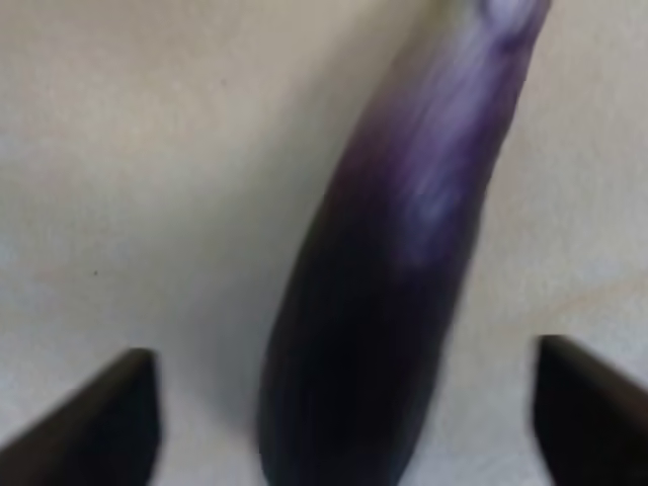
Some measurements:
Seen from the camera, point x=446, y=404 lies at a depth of 0.190 metres.
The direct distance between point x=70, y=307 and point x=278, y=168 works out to 0.080 metres.
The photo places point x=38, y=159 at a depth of 0.181 metres.
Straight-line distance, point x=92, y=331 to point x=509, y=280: 0.128 metres.
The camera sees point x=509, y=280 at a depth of 0.177 metres.
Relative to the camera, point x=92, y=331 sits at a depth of 0.196 metres.
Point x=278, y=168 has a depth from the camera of 0.175 metres.
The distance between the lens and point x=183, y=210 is 0.181 metres.
